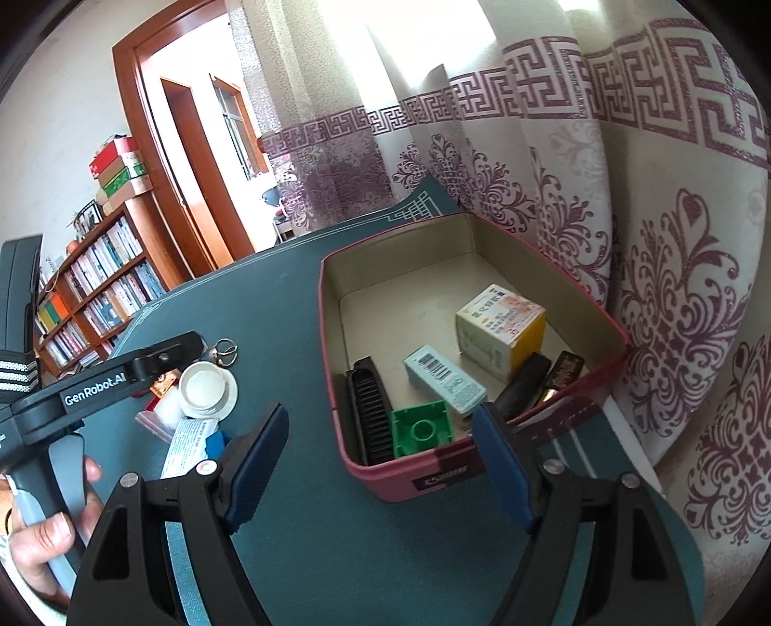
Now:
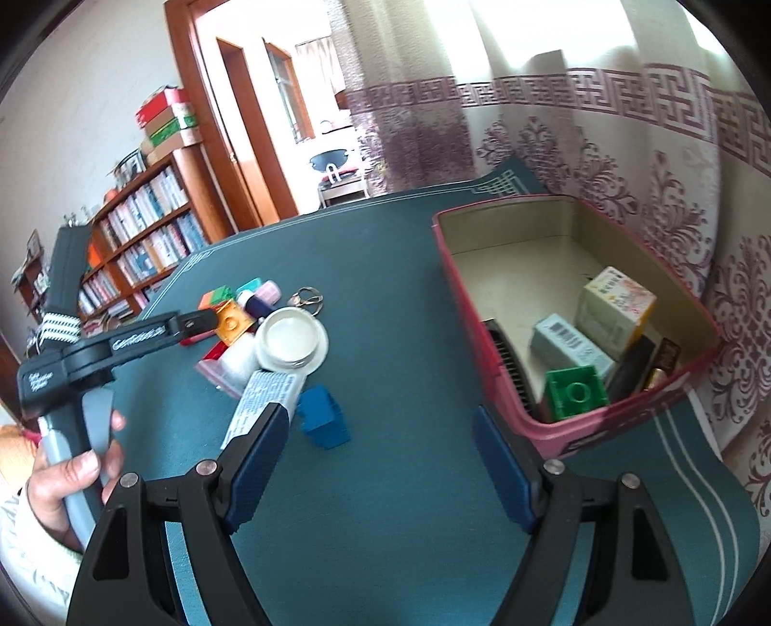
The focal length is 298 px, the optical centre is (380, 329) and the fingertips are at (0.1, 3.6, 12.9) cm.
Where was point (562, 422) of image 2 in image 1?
[387, 464]
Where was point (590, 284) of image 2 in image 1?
[463, 309]
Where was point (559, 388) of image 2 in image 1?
[401, 427]
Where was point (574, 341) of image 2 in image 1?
[442, 372]
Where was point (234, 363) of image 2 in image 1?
[165, 413]
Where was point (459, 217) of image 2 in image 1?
[350, 256]
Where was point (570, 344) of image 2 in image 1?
[438, 376]
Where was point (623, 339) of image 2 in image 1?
[503, 362]
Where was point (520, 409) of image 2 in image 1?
[344, 455]
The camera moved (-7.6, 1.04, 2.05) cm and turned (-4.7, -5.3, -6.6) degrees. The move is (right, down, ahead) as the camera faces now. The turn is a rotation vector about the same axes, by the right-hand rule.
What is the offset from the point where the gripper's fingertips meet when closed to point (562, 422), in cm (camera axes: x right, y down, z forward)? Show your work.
Same point in image 1: (387, 464)
Lens distortion: too large to triangulate
Estimated depth ≈ 11.0 cm
Right of the camera ≈ 8.1 cm
Down from the camera ≈ 4.2 cm
From the fingertips = (right, down, depth) - fingertips = (8.1, 4.2, 11.0) - (0.1, 3.6, 12.9) = (8.0, 0.6, -1.9) cm
Between the fingers? no
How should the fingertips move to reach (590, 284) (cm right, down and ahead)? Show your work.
Same point in image 1: (463, 309)
Lens distortion: too large to triangulate
Estimated depth ≈ 17.8 cm
Right of the camera ≈ 15.6 cm
Down from the camera ≈ -3.3 cm
From the fingertips = (right, down, depth) - fingertips = (15.6, -3.3, 17.8) - (0.1, 3.6, 12.9) = (15.5, -6.9, 4.9) cm
Between the fingers? no
